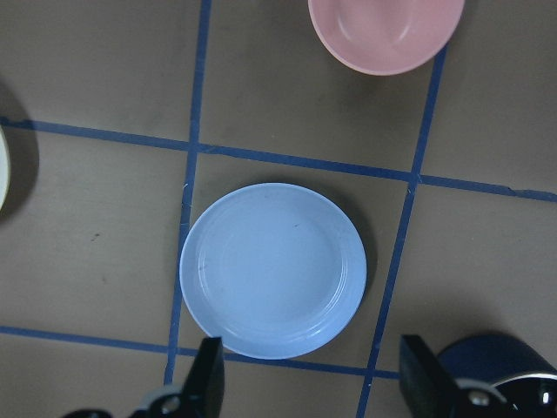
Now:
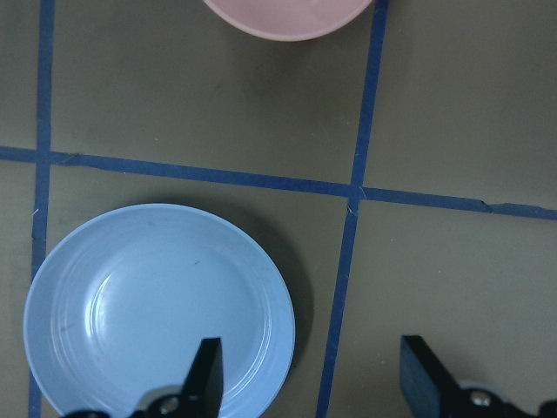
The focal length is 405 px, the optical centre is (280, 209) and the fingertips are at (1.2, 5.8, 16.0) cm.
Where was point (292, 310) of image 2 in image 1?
[365, 262]
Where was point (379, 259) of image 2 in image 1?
[428, 227]
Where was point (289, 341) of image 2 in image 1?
[361, 284]
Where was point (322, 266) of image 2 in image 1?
[385, 231]
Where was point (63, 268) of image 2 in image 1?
[205, 226]
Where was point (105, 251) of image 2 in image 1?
[234, 215]
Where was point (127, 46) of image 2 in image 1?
[257, 69]
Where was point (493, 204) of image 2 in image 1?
[517, 190]
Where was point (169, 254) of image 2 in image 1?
[277, 218]
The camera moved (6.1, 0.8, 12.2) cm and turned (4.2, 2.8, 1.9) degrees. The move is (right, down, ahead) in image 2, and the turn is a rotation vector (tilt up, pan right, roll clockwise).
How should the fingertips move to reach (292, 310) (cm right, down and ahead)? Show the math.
In image 1: (365, 262)
Lens distortion: small
Corrected for the turn = (365, 262) rotated by (-4.2, -2.8, -1.9) degrees = (348, 289)
Shift in x = 348 - 292 = 56 px
Pixels from centre = 348 - 280 = 68 px
Depth = (focal length · move right - pixels from centre · move ahead) / shift = (405 · 6.1 - 68 · 12.2) / 56 = (2470.5 - 829.6) / 56 = 1640.9 / 56 = 29.3 cm
Right of the camera = (x - centre x) · depth / focal length = (292 - 280) · 29.3 / 405 = 0.9 cm
Down from the camera = (y - centre y) · depth / focal length = (310 - 209) · 29.3 / 405 = 7.3 cm
From the fingertips = (right, down, depth) - fingertips = (0.9, 7.3, 29.3) - (1.2, 5.8, 16.0) = (-0.3, 1.5, 13.3) cm
Between the fingers? no
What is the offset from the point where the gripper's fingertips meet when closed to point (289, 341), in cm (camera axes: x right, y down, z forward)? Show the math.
In image 1: (361, 284)
Lens distortion: small
Corrected for the turn = (361, 284) rotated by (-4.2, -2.8, -1.9) degrees = (345, 312)
Shift in x = 345 - 289 = 56 px
Pixels from centre = 345 - 280 = 65 px
Depth = (focal length · move right - pixels from centre · move ahead) / shift = (405 · 6.1 - 65 · 12.2) / 56 = (2470.5 - 793) / 56 = 1677.5 / 56 = 30.0 cm
Right of the camera = (x - centre x) · depth / focal length = (289 - 280) · 30.0 / 405 = 0.7 cm
Down from the camera = (y - centre y) · depth / focal length = (341 - 209) · 30.0 / 405 = 9.8 cm
From the fingertips = (right, down, depth) - fingertips = (0.7, 9.8, 30.0) - (1.2, 5.8, 16.0) = (-0.5, 4.0, 14.0) cm
Between the fingers? no
